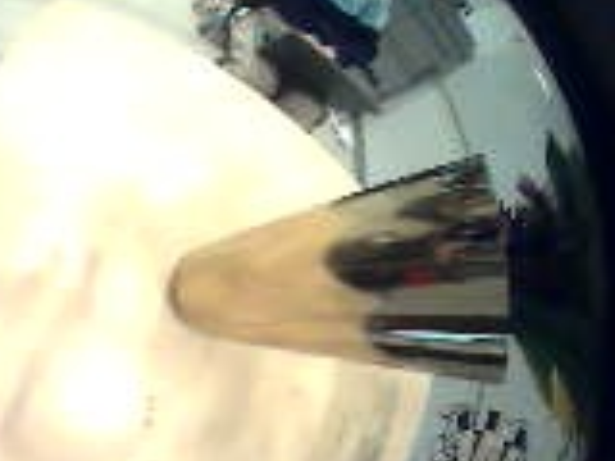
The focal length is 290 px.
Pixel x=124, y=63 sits 0.311 m from the camera.
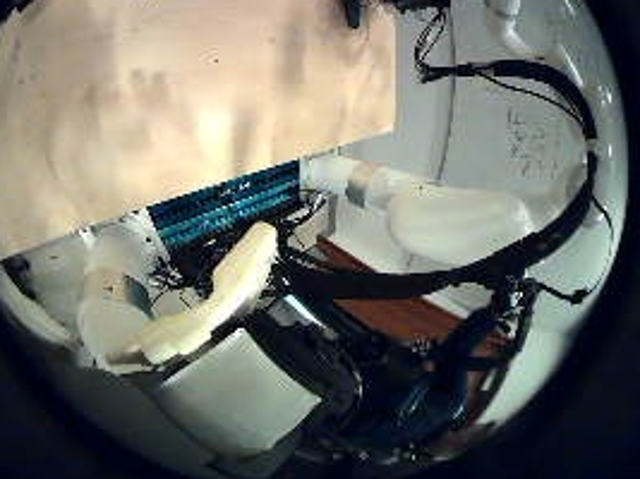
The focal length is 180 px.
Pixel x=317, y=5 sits 0.142 m from the camera.
